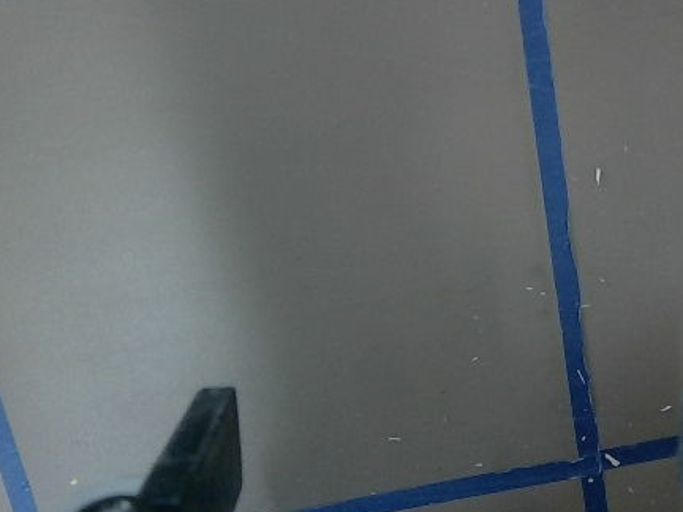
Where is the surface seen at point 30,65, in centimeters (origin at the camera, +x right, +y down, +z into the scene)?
(-11.5, -7.1, 28.2)

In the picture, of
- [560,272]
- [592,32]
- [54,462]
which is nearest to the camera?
[592,32]

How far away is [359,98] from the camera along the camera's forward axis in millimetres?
280

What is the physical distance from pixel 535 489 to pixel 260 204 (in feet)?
0.56

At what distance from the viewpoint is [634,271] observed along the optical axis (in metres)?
0.29

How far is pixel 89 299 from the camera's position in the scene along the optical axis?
30.6 cm

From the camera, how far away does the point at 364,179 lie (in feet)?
0.94

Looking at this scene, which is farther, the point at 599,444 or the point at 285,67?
the point at 599,444

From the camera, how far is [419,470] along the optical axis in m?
0.32

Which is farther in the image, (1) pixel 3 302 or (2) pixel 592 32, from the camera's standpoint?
(1) pixel 3 302

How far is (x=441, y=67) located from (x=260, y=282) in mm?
111

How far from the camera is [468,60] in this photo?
274 millimetres

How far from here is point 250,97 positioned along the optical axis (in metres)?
0.28

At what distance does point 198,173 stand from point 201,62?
0.138ft

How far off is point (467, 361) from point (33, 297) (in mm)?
176

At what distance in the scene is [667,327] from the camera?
29.9 centimetres

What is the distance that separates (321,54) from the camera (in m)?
0.28

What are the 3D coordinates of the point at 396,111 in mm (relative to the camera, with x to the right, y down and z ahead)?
(21, -56, 281)

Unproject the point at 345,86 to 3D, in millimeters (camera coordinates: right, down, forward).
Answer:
(1, -65, 279)

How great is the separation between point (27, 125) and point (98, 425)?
0.12 meters

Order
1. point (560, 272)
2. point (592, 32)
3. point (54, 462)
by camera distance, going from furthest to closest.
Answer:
point (54, 462) > point (560, 272) > point (592, 32)

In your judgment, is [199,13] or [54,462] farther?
[54,462]

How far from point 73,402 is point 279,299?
0.314ft
